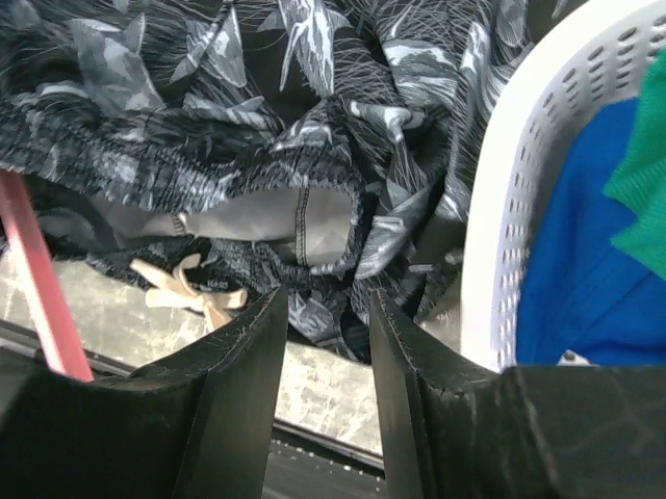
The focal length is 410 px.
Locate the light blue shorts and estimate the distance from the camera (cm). not in the image
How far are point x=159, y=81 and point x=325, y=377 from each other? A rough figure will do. 23cm
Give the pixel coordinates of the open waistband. x=302, y=224
